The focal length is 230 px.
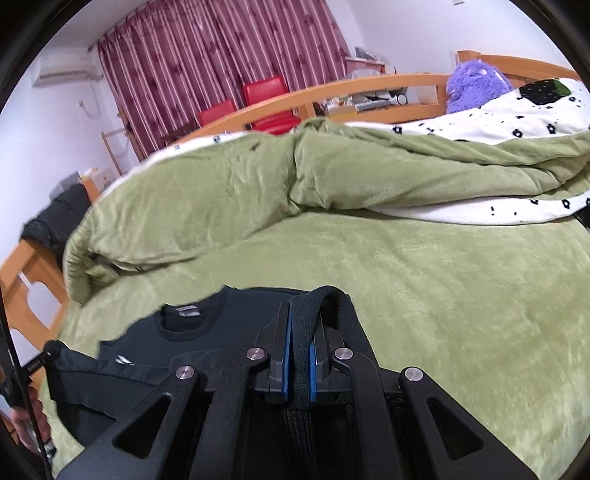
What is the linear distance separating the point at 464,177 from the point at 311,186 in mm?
304

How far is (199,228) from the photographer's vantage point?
20.16 inches

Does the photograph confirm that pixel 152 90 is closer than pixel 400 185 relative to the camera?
No

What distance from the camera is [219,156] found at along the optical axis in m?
0.61

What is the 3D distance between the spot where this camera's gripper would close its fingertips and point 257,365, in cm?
5.8

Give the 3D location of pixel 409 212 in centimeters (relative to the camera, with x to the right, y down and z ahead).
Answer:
(20.1, -7.3, 37.9)

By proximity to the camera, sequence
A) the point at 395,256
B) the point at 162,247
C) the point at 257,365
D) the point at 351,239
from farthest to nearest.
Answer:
the point at 162,247
the point at 351,239
the point at 395,256
the point at 257,365

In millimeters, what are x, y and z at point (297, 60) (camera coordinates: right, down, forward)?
(-22, -1774, 1553)

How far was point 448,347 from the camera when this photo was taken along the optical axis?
0.20 meters

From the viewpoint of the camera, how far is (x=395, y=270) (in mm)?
307

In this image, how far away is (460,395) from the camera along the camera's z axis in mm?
151

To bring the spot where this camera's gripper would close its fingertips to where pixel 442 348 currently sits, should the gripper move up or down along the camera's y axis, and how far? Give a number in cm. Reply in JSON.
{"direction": "down", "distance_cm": 7.0}

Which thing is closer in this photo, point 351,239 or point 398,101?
point 351,239

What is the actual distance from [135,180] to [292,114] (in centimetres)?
132.5

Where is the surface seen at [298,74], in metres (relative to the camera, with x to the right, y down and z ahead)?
(-0.015, -1.647, 1.651)

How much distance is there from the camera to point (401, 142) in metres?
0.41

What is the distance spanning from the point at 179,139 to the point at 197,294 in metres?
2.08

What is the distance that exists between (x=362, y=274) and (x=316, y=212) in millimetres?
205

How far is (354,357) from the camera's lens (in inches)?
3.07

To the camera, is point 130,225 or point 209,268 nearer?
point 209,268

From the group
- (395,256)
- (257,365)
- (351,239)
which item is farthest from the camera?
(351,239)

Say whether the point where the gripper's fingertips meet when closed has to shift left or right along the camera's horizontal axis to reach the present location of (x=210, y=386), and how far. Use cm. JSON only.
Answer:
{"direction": "left", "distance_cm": 3.2}

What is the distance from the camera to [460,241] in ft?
0.99

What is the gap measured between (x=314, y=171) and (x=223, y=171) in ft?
0.89

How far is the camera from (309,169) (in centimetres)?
44.6

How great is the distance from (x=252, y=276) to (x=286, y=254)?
0.239 feet

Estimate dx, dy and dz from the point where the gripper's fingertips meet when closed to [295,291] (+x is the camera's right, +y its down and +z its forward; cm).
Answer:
(-0.7, 2.1, 20.1)
